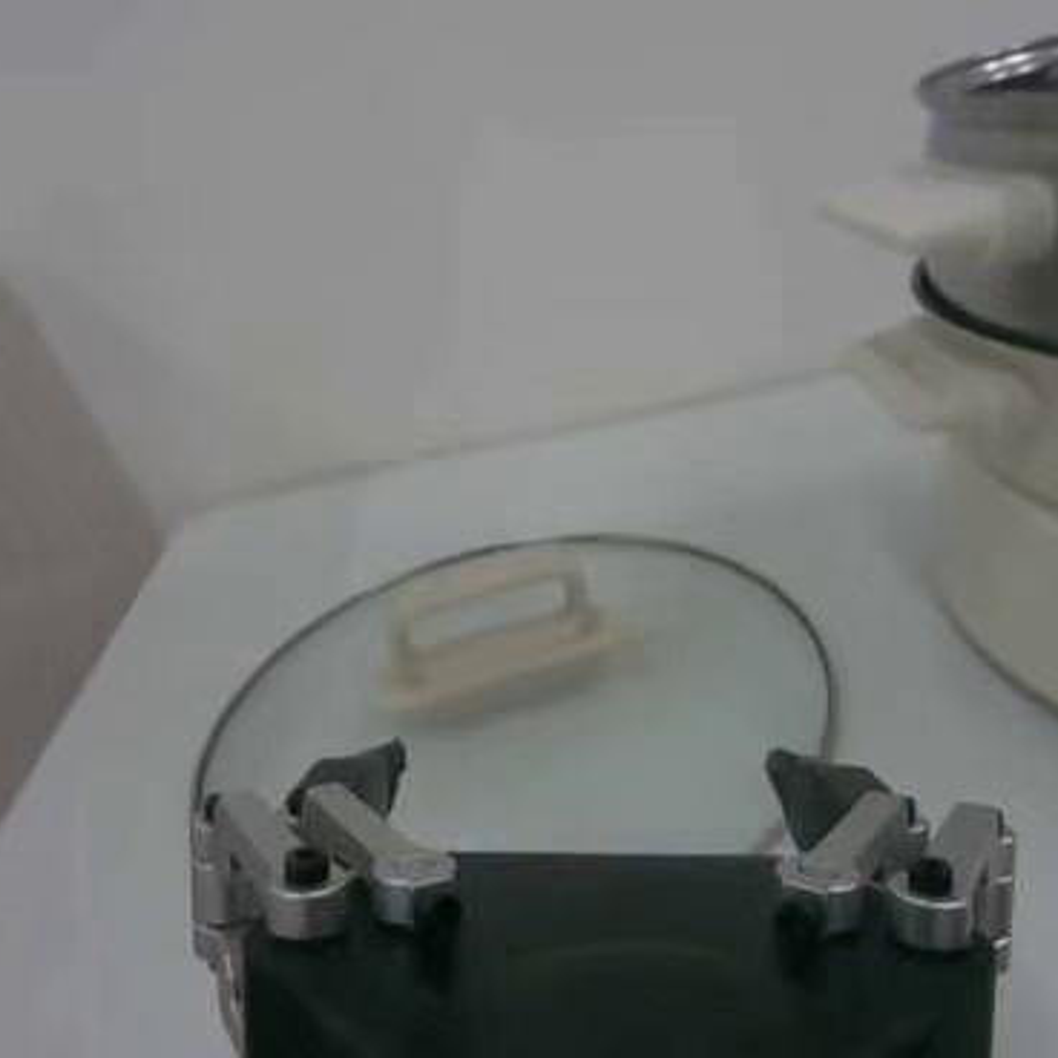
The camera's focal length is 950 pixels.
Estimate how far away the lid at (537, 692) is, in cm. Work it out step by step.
True size ≈ 28.3 cm
Opposite edges: (244, 689), (836, 696)
Size in pixels = √((836 − 244)² + (696 − 689)²) = 592 px
Depth = focal length × true size / size in pixels = 950 × 28.3 / 592 = 45.4 cm
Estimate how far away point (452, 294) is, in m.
0.638
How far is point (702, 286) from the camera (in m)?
0.647
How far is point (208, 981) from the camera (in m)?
0.328
